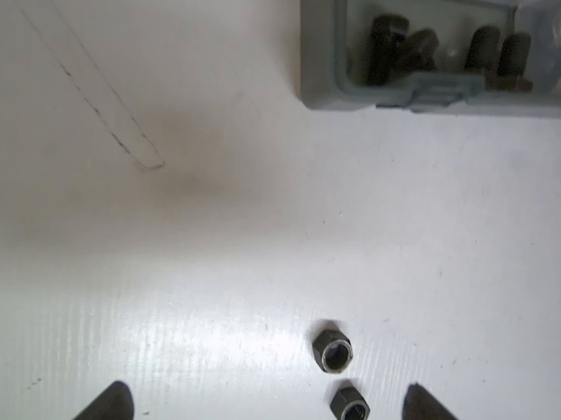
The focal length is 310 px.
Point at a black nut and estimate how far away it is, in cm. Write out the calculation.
Position in the image: (332, 349)
Endpoints: (317, 336), (346, 365)
Apparent size = √((346 - 317)² + (365 - 336)²) = 41 px
Actual size ≈ 2.3 cm
Distance from the camera = focal length × actual size / apparent size = 310 × 2.3 / 41 = 17.4 cm
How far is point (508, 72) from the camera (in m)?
0.185
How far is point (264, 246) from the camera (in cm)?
17.0
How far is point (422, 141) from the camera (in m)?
0.190
